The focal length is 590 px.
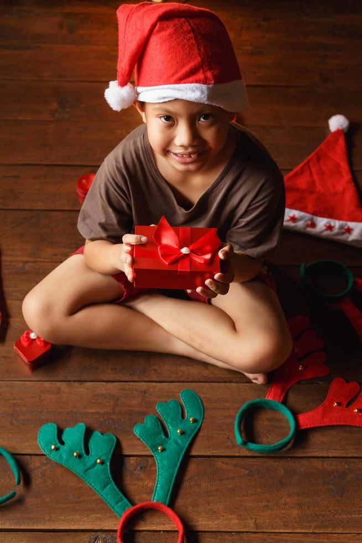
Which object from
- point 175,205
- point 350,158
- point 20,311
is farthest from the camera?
point 350,158

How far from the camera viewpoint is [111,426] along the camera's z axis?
1165 mm

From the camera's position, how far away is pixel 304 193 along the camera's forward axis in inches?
59.3

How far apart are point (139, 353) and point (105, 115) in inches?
29.9

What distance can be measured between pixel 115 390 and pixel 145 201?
1.30 feet

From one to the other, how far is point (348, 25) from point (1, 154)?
121 centimetres

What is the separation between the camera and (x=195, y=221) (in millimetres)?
1112

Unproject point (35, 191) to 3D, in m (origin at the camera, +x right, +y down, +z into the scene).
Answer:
(-0.37, -0.20, 1.50)

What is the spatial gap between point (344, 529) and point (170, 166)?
0.73 meters

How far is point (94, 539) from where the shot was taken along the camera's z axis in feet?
3.43

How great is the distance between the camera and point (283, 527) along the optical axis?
3.50 feet

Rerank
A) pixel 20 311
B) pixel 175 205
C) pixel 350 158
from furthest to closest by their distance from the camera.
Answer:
pixel 350 158, pixel 20 311, pixel 175 205

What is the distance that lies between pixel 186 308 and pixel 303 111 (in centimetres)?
82

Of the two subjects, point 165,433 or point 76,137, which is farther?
point 76,137

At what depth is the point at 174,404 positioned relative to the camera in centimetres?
119

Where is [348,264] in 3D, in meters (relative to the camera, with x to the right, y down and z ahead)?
(0.41, -0.02, 1.42)

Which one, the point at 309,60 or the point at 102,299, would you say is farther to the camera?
the point at 309,60

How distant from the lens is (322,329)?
4.29ft

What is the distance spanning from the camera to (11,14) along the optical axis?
1.90 metres

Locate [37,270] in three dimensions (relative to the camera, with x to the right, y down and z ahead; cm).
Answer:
(-34, 0, 137)

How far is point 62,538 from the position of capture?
3.43ft

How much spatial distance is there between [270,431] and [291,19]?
4.62 feet
